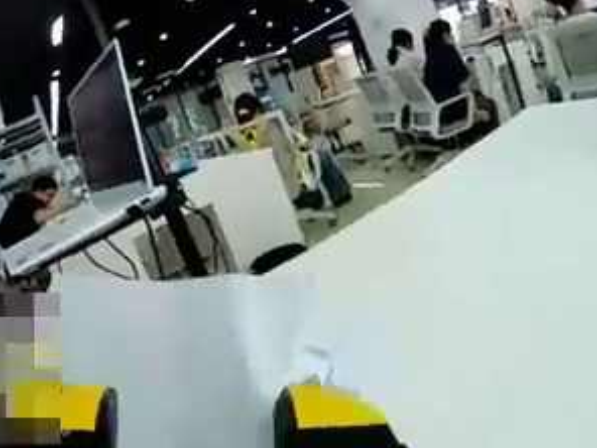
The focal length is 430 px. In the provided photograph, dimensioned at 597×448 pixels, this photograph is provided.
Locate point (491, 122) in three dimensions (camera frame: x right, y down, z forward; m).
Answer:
(1.510, -0.727, 2.953)

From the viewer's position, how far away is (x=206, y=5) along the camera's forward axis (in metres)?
4.572

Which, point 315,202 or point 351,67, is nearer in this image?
point 315,202

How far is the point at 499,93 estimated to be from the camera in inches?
125.80

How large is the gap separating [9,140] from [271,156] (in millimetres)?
3424

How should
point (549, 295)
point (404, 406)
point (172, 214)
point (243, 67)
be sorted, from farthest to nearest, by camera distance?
1. point (243, 67)
2. point (172, 214)
3. point (549, 295)
4. point (404, 406)

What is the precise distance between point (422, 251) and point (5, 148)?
15.292 ft

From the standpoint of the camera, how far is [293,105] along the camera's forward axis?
4926 millimetres

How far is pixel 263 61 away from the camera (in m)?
4.784

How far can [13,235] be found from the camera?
290.3 centimetres

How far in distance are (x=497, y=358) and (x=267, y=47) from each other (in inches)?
199.96

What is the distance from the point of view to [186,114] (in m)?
4.523

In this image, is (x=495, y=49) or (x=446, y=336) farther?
(x=495, y=49)

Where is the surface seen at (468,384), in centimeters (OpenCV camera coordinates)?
(12.2, 10.8, 26.1)

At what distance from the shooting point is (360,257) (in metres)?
0.522

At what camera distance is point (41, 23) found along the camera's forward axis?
0.608 metres

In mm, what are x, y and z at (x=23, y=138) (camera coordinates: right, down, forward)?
(-2926, -921, 3800)

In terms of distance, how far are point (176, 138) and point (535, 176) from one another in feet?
14.425

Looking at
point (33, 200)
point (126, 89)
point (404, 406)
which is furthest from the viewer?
point (33, 200)

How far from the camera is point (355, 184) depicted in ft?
12.797

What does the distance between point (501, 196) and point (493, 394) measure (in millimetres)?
355

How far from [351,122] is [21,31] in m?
4.257
